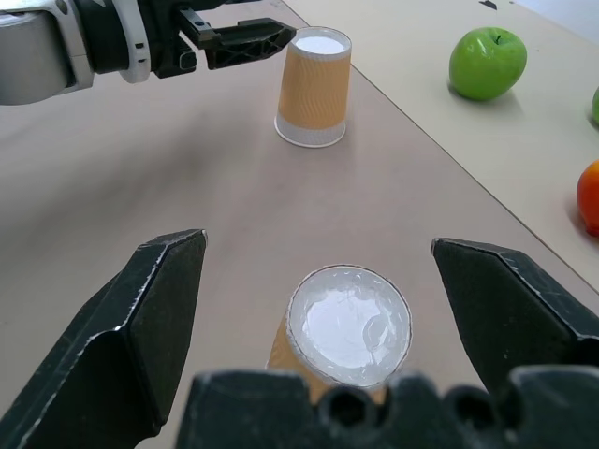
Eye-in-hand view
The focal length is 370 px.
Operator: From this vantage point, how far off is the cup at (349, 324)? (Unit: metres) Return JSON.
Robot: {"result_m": 0.152}
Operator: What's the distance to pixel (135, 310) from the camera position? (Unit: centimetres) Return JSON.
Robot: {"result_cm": 6.0}
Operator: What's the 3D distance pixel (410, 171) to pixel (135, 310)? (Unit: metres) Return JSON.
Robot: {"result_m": 0.326}
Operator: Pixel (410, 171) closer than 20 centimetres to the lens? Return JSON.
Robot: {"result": false}
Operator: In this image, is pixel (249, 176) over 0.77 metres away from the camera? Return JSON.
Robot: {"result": false}
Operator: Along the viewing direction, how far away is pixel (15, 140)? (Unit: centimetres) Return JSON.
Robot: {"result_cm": 33.6}
